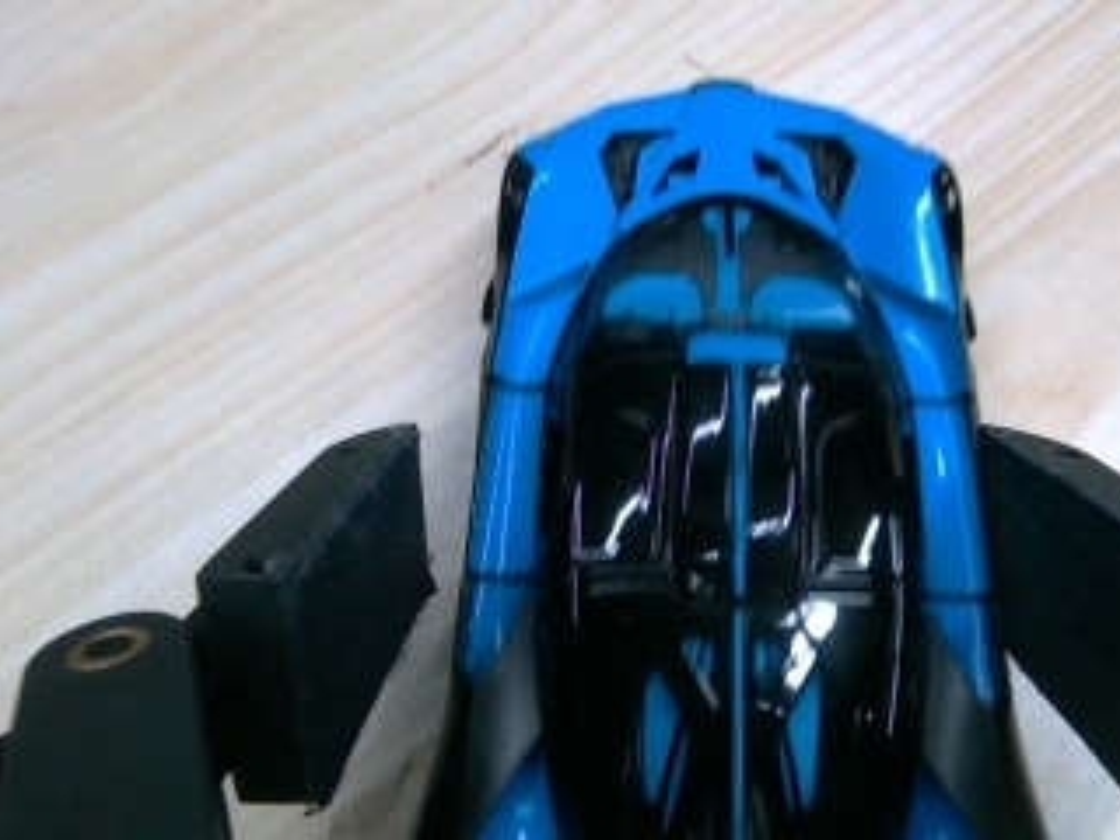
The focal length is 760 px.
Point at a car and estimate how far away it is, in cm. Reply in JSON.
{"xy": [726, 670], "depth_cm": 7.1}
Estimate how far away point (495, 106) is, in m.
0.15
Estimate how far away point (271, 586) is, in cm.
6.2
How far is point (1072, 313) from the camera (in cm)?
12.6
